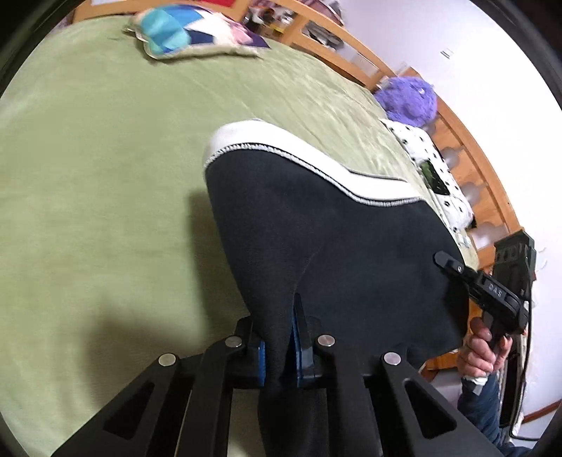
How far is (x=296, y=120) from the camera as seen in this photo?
15.13 inches

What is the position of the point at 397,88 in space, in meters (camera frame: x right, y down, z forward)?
(0.710, -0.929, 0.890)

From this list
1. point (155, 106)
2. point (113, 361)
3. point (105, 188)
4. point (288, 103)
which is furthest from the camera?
point (288, 103)

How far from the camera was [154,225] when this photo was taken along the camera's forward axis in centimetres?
17.2

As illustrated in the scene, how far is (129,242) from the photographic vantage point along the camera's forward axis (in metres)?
0.154

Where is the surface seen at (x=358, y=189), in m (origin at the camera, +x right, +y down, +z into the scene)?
(0.072, -0.049, 0.180)

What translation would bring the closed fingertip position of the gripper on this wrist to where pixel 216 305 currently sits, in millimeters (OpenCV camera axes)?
(-52, 17, 42)

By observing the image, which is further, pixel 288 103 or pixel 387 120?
pixel 387 120

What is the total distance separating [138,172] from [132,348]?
0.168 metres

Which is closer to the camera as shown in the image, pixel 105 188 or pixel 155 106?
pixel 105 188

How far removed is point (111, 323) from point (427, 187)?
1.051 metres

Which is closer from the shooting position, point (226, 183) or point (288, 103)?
point (226, 183)

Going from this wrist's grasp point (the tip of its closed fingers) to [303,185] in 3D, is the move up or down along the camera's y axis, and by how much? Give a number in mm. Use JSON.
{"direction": "up", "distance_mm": 78}

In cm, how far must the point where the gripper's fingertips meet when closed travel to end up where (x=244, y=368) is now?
6.2

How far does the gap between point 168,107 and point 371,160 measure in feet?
1.553

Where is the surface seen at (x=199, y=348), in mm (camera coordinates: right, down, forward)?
(-62, 83, 150)

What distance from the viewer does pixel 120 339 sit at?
0.118 m

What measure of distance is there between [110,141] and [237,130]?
0.171 metres

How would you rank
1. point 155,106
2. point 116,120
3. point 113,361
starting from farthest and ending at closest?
point 155,106 > point 116,120 > point 113,361

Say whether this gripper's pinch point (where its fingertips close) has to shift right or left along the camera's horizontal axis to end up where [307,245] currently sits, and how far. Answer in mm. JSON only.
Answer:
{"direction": "right", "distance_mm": 21}

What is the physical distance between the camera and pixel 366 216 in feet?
0.607

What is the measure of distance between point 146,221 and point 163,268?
47 mm

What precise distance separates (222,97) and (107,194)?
0.263 m

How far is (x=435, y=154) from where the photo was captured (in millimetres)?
904

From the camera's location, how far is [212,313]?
168mm

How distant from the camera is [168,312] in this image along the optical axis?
0.492ft

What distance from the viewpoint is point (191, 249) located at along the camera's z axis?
18.2 cm
